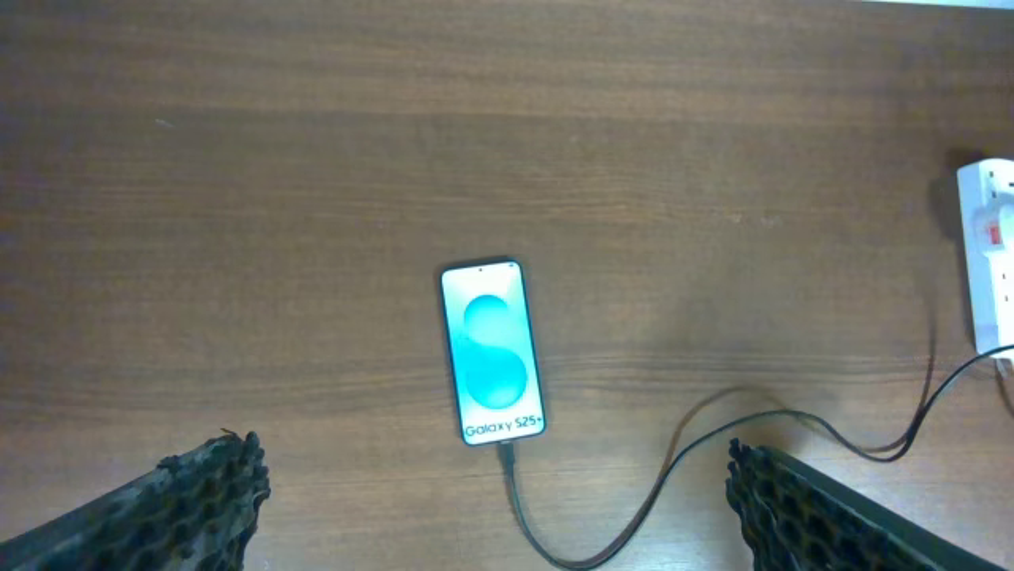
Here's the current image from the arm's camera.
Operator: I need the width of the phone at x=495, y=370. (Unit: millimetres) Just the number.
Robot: 74
